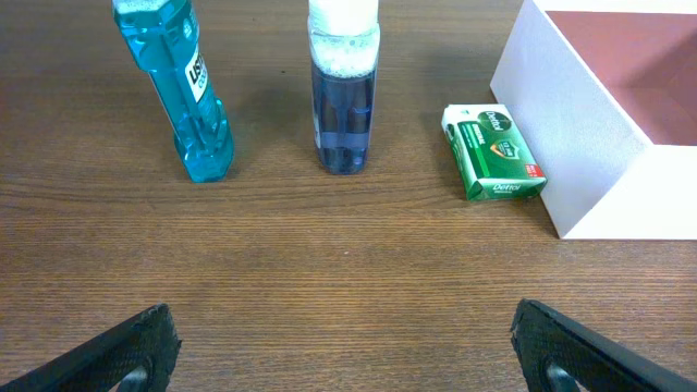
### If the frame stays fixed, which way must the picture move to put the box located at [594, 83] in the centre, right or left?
Left

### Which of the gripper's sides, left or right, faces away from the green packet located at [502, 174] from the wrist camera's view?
Left

